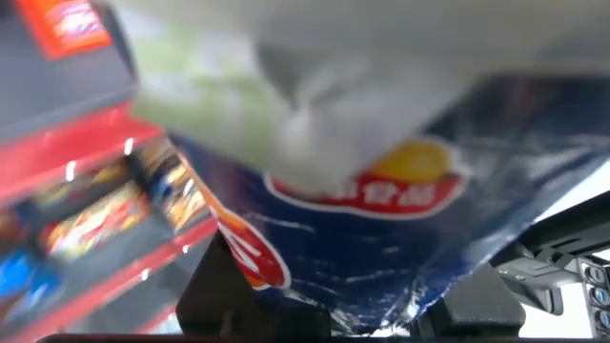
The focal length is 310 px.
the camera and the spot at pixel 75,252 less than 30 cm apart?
Nope

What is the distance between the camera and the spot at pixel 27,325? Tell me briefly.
51.4 cm from the camera.

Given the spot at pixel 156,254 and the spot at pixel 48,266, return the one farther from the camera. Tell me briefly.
The spot at pixel 156,254, by depth.

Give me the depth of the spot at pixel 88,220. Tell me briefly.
Roughly 51.9 cm.

